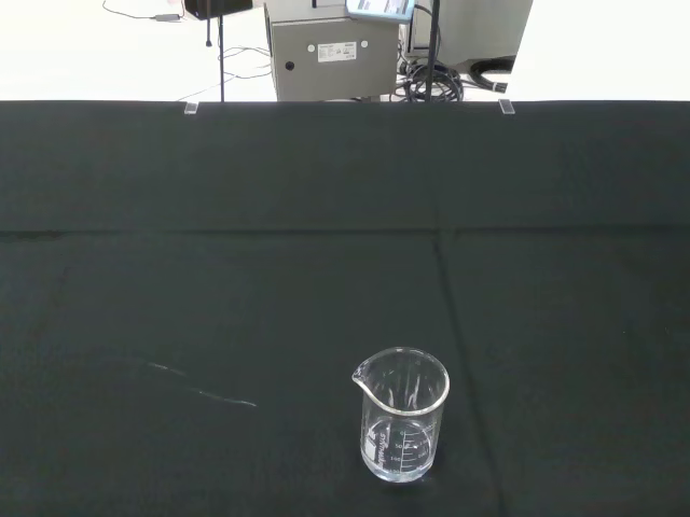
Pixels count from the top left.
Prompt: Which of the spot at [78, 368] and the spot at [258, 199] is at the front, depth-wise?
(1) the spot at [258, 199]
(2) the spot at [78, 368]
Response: (2)

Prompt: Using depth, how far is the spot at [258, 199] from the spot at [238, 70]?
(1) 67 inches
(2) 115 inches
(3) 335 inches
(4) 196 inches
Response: (1)

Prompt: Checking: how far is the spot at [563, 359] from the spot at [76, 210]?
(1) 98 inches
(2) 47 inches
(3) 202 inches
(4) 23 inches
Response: (4)

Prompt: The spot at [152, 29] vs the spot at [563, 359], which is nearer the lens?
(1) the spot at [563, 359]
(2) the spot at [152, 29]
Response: (1)

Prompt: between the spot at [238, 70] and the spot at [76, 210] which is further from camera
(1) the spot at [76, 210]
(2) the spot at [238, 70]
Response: (2)

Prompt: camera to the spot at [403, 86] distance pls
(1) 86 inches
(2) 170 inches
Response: (1)

